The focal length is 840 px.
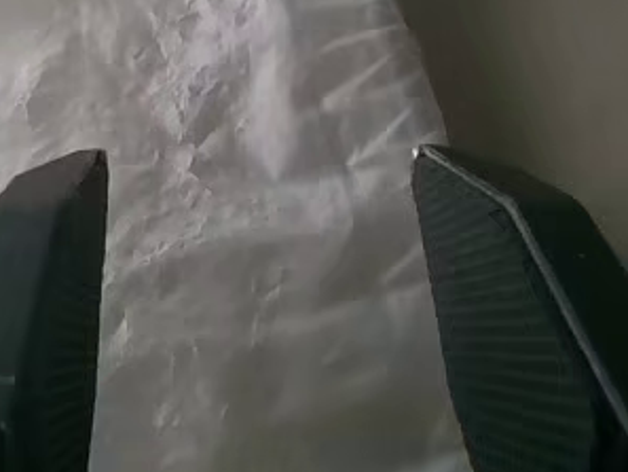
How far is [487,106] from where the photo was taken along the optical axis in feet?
0.366

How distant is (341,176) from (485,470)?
0.043 m

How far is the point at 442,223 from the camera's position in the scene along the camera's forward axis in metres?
0.103

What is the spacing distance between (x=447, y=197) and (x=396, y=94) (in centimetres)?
2.8

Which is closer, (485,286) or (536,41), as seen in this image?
(485,286)

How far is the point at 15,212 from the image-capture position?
0.269ft

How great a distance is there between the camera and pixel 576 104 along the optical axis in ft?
0.356

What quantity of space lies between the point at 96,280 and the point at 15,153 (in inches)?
1.94

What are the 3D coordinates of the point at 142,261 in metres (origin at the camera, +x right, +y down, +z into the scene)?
(-0.024, 0.004, 0.117)

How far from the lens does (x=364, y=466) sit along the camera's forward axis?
0.098m

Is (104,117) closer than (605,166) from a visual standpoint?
No

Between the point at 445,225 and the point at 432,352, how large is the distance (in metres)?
0.015

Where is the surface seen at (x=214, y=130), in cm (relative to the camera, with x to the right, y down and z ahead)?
(-1.5, -1.6, 12.6)

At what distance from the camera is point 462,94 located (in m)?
0.114

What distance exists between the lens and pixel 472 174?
0.318ft

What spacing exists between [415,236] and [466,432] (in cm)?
2.6

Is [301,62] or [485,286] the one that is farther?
[301,62]

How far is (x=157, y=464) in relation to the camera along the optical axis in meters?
0.103

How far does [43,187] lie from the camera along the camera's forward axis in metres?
0.092

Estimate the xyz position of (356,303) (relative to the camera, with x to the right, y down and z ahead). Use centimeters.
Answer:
(0.5, 0.8, 10.7)
